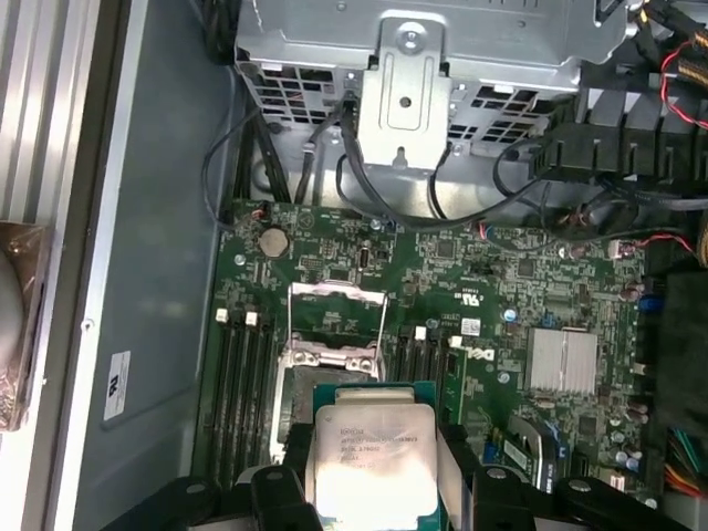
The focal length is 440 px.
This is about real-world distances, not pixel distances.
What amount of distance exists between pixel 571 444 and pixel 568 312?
92 mm

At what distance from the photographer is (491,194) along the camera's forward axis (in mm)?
330

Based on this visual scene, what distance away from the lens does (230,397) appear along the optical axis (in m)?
0.307

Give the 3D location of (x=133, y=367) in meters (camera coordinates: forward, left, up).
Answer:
(0.216, 0.108, -0.048)

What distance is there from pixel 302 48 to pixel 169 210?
11.6 cm

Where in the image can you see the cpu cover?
(337, 290)

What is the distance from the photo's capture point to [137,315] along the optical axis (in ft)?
0.707

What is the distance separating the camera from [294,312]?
1.027 feet

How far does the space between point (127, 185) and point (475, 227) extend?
0.221 m

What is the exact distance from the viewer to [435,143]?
9.33 inches

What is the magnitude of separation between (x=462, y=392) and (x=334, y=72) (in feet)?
0.722

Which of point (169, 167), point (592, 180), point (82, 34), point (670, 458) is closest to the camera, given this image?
point (169, 167)

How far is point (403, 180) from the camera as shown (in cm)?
33.3

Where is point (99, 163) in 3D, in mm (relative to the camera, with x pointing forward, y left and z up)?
(169, 98, 42)

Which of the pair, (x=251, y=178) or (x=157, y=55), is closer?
(x=157, y=55)

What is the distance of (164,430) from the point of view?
262 millimetres

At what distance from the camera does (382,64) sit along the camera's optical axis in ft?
0.788

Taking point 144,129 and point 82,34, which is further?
point 82,34
